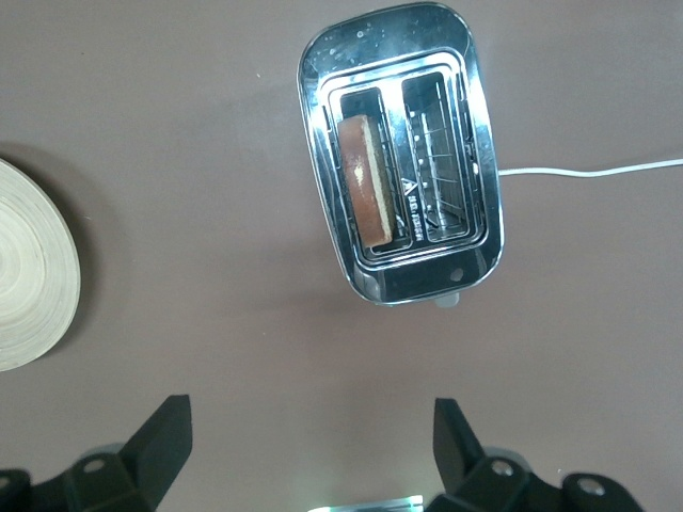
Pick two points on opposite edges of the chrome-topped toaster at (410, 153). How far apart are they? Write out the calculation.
Physical size ≈ 15.4 cm
Endpoints: (315, 175), (492, 135)
Size in the image = √((492 - 315)² + (175 - 135)²) = 181 px
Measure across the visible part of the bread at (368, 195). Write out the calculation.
Physical size ≈ 10.1 cm
Endpoints: (353, 117), (379, 245)
Size in the image = √((379 - 353)² + (245 - 117)²) = 131 px
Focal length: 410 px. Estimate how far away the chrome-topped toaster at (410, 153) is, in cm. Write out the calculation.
Depth = focal length · physical size / size in the image = 410 · 15.4 / 181 = 34.9 cm
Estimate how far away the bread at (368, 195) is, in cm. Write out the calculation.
Depth = focal length · physical size / size in the image = 410 · 10.1 / 131 = 31.6 cm
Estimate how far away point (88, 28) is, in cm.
49.4
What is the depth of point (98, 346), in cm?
58.9
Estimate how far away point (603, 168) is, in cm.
53.2
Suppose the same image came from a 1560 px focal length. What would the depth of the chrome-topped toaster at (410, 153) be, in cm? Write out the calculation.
Depth = focal length · physical size / size in the image = 1560 · 15.4 / 181 = 132.7 cm
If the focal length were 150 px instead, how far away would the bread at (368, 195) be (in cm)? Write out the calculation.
Depth = focal length · physical size / size in the image = 150 · 10.1 / 131 = 11.6 cm
